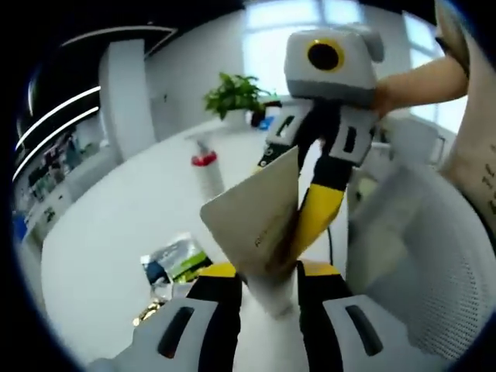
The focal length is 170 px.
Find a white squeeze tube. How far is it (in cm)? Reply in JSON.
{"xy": [205, 162], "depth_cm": 24.4}
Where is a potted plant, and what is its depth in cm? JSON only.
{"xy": [236, 96], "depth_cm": 75.9}
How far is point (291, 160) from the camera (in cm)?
7.3
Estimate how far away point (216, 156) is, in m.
0.26
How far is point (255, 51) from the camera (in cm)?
164.5
